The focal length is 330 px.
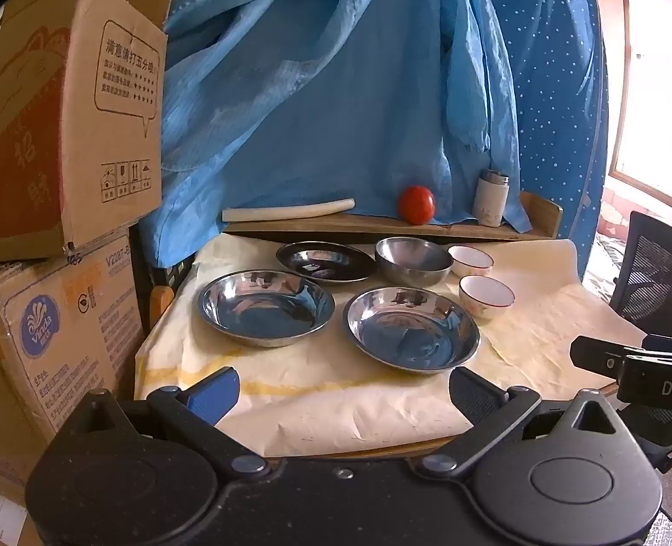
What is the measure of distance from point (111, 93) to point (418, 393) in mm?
387

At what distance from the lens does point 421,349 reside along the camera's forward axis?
37.2 cm

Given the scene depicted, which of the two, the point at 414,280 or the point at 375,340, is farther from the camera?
the point at 414,280

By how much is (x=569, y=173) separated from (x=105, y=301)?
3.023 feet

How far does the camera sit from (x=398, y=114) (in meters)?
0.533

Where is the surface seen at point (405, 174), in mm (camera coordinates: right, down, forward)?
(129, -184, 586)

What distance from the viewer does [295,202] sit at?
58.3 cm

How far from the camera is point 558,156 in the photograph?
0.622 meters

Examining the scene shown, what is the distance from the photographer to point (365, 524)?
42 mm

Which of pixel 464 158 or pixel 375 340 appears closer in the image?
pixel 375 340

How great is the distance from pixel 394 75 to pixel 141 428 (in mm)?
604

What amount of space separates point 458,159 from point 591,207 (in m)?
0.414

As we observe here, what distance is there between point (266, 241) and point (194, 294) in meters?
0.196

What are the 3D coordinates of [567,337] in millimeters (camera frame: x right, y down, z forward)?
(357, 95, 409)

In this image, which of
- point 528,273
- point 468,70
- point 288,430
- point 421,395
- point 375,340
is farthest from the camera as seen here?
point 528,273

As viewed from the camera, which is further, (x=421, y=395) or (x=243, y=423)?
(x=421, y=395)

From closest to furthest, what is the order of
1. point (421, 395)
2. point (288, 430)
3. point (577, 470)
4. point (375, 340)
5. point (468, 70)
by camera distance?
point (577, 470), point (288, 430), point (421, 395), point (375, 340), point (468, 70)

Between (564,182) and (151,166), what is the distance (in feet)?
2.768

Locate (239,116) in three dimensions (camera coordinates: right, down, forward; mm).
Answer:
(-105, -170, 318)

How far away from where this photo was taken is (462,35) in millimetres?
399

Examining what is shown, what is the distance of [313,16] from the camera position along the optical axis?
0.343 metres

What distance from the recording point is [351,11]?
11.99 inches

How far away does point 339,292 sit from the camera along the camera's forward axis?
47.4 cm
